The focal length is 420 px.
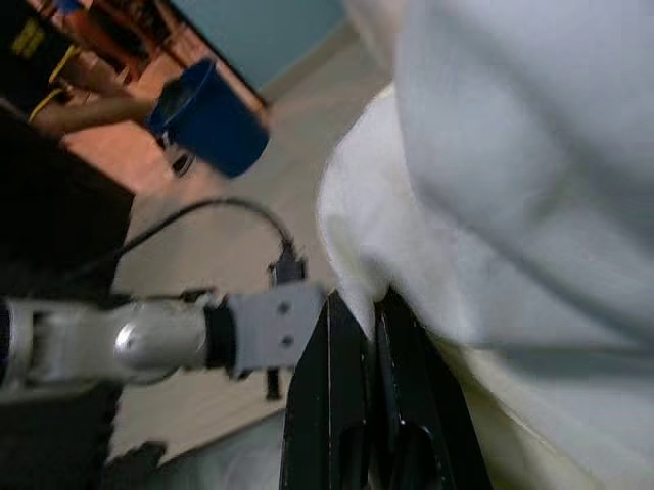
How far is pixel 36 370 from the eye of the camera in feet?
0.81

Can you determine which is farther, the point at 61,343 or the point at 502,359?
the point at 61,343

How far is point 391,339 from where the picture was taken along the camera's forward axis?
0.08 meters

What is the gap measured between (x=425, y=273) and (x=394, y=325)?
0.01 metres

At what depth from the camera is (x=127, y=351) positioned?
266mm

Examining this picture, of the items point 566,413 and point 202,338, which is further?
point 202,338

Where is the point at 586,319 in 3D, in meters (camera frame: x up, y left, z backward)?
(-0.013, -0.042, -0.066)

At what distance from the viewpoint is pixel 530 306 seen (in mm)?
70

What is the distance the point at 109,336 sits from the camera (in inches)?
10.58

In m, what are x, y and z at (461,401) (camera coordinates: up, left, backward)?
(-0.027, -0.023, -0.070)

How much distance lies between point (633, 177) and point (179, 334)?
0.27m

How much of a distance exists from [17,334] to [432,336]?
0.26 meters

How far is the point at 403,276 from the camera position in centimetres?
7.8

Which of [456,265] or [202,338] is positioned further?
[202,338]

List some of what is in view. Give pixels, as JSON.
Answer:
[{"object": "blue bucket", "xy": [204, 117]}, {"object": "pale fabric", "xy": [511, 152]}]

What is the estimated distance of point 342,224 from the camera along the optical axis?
0.283ft

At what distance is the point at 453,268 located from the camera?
0.245 ft

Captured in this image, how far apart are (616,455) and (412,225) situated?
0.06 metres
